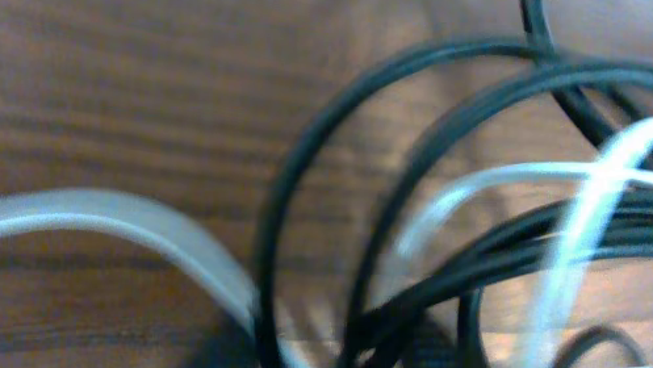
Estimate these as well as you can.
Q1. Estimate how far from the lens the spot at pixel (x=398, y=145) is.
A1. 130 millimetres

Q2. What distance separates the spot at pixel (x=397, y=24) from the camera?
A2. 128 millimetres

Q3. What's the range from the camera to the spot at pixel (x=283, y=151)?
A3. 110 millimetres

Q4. Estimate depth: the spot at pixel (x=151, y=7).
A4. 93 millimetres

